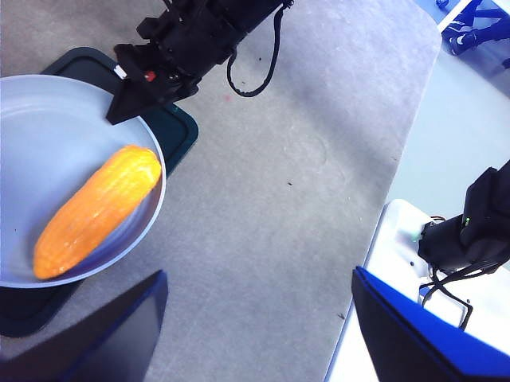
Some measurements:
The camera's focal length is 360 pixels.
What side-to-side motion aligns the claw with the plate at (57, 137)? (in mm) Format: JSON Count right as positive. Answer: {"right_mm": -200}
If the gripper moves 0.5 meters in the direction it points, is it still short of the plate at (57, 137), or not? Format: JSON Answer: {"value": false}
